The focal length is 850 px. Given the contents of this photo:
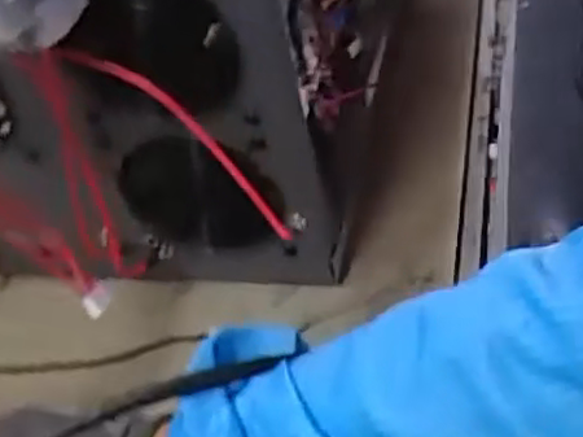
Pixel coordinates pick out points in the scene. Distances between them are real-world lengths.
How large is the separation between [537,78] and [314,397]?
1.476ft

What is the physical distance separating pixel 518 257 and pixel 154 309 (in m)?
0.38

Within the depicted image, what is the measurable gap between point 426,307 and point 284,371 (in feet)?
0.27

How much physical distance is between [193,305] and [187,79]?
0.21 metres

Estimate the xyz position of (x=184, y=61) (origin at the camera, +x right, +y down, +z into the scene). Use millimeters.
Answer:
(-61, -93, 521)

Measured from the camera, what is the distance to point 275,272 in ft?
2.16

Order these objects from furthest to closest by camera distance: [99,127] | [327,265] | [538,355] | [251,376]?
[327,265], [99,127], [251,376], [538,355]

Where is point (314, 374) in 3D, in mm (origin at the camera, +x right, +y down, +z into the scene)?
(11, 69, 381)

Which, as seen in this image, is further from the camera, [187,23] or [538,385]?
[187,23]

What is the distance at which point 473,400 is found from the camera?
329 mm

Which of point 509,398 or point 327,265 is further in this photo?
point 327,265

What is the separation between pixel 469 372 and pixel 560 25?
1.649 feet

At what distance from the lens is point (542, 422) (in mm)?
316

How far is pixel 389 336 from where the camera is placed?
0.36 meters

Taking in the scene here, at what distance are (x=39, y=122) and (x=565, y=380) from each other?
424 mm

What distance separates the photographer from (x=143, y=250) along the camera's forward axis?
2.112 feet

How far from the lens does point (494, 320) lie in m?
0.33

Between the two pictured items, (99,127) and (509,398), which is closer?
(509,398)

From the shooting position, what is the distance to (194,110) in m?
0.54

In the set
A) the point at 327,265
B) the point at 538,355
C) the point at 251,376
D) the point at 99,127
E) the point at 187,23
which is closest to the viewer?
the point at 538,355

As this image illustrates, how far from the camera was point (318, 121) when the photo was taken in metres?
0.66

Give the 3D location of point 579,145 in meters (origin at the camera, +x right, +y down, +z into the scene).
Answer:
(0.238, -0.060, 0.674)

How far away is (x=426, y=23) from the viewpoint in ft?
2.98
